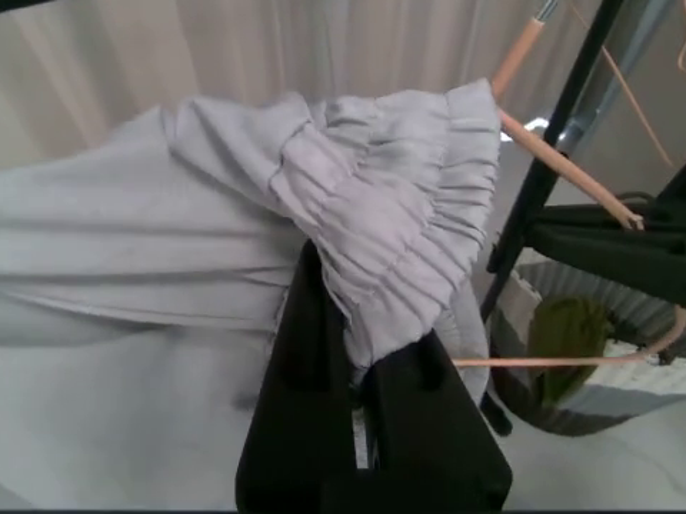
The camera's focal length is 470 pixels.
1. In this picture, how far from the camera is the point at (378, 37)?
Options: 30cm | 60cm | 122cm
122cm
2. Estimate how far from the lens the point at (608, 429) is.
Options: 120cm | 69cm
120cm
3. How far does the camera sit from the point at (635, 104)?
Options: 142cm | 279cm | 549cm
142cm
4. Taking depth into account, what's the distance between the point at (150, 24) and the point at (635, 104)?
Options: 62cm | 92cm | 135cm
135cm
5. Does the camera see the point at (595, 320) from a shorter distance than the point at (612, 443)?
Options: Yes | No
Yes
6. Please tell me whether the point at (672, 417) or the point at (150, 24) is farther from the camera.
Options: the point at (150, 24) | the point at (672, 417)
the point at (672, 417)
